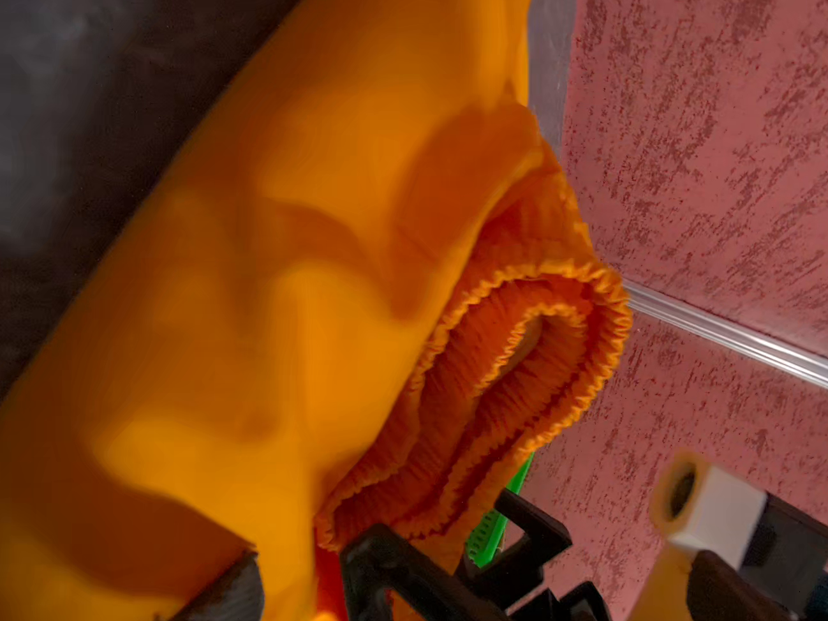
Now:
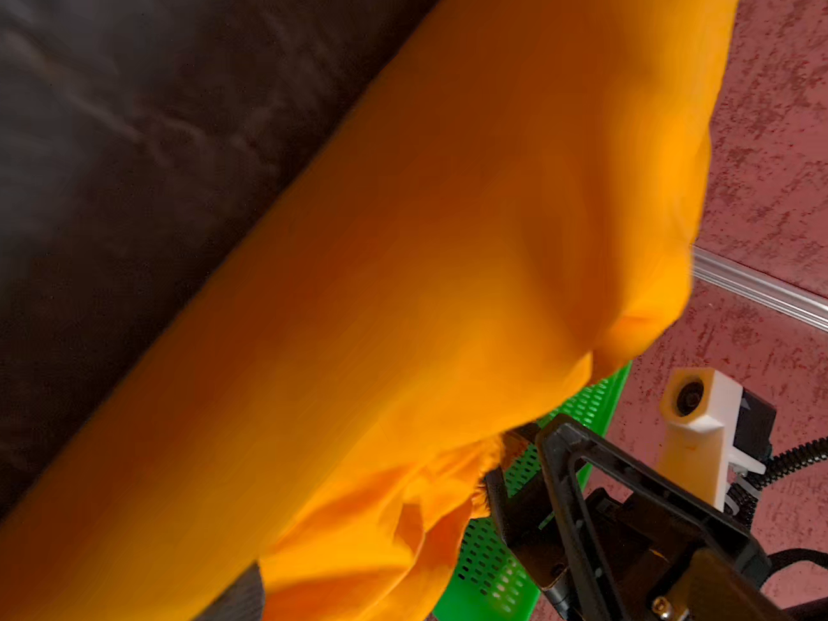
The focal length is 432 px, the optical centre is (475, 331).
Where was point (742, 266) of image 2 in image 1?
[664, 295]
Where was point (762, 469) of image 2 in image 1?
moved
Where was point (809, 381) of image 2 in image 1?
[724, 396]
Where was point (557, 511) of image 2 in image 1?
moved
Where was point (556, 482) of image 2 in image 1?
moved
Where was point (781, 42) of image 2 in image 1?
[658, 123]
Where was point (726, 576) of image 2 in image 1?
on the gripper
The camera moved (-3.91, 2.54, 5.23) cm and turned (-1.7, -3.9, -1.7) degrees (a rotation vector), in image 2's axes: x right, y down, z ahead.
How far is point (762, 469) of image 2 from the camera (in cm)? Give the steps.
Same point in image 1: it moved, so can't triangulate
Depth by eye: about 22.2 cm
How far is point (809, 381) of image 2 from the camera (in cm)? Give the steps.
Same point in image 1: (724, 396)
Lens distortion: small
With the camera's turn undone = (724, 396) rotated by (1.7, 3.9, 1.7) degrees = (762, 394)
Disparity in x = 762 - 809 = -47 px
Pixels from centre = 762 - 475 = 287 px
Depth = (focal length * move right - pixels from centre * move ahead) / disparity = (432 * (-3.91) - 287 * 5.23) / (-47) = (-1689.12 - 1501.01) / (-47) = -3190.13 / (-47) = 67.9 cm
